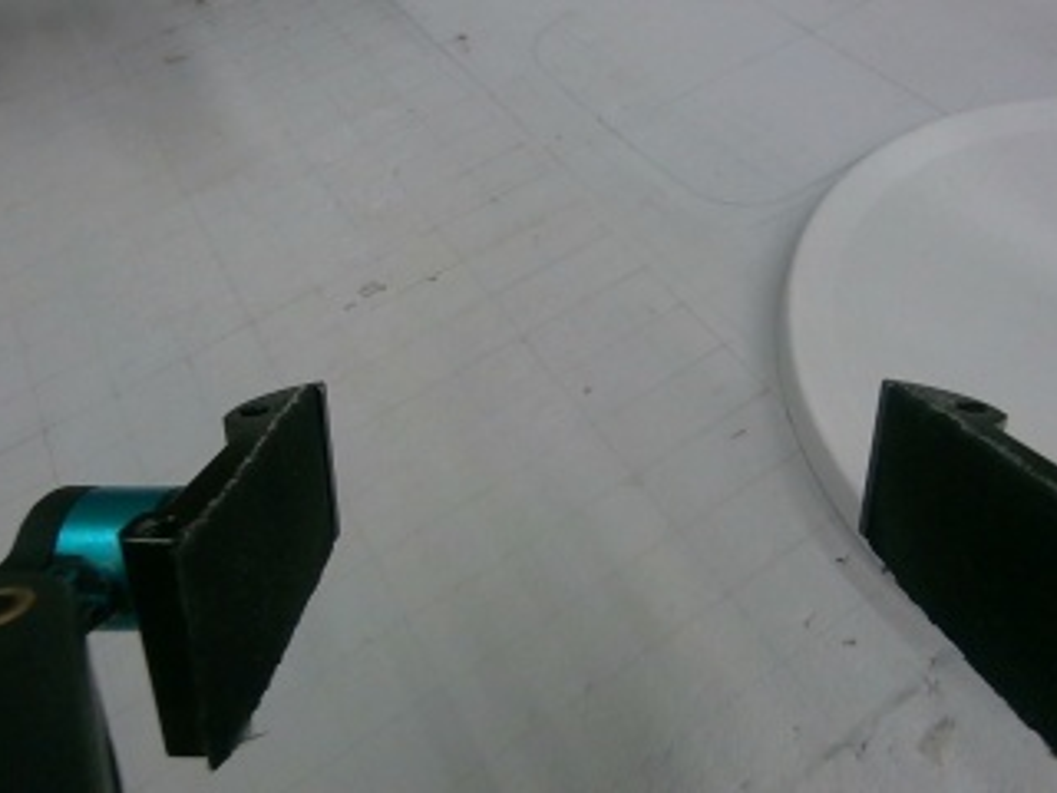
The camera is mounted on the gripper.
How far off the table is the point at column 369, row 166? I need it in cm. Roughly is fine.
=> Its height is 0 cm.
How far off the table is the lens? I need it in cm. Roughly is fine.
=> It's 18 cm up.
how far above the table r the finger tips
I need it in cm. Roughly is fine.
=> I'd estimate 8 cm.
